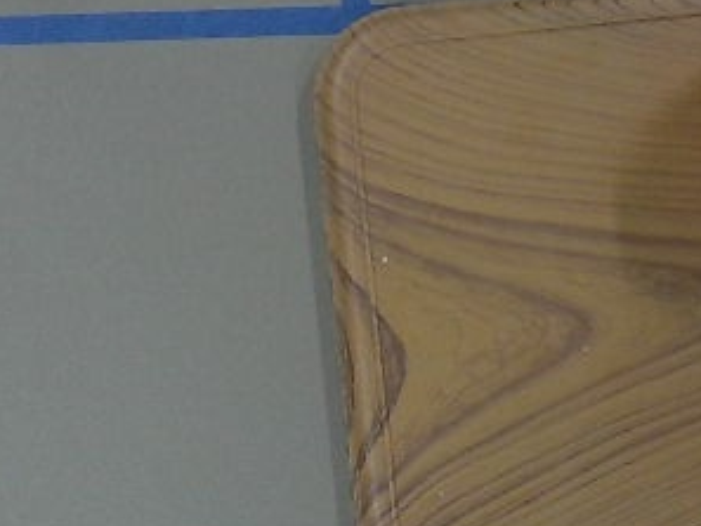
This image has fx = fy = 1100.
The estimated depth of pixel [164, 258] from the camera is 376 mm.
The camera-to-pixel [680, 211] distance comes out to 361 mm.
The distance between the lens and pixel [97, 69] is 375 mm.
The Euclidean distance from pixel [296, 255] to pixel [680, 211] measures 129 mm.
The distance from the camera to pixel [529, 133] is 360 mm.
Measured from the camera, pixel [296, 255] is 376 mm away.
